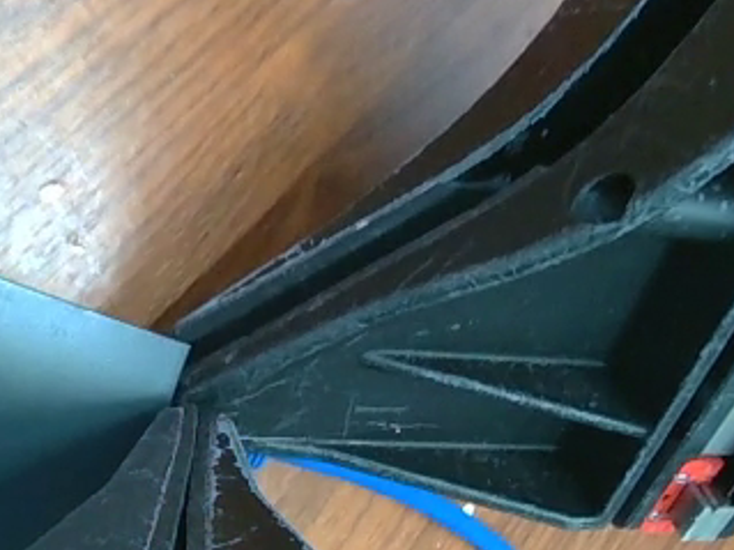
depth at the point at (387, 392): 15.7 cm.
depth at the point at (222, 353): 15.2 cm.
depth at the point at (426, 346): 15.2 cm.
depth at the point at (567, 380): 15.9 cm.
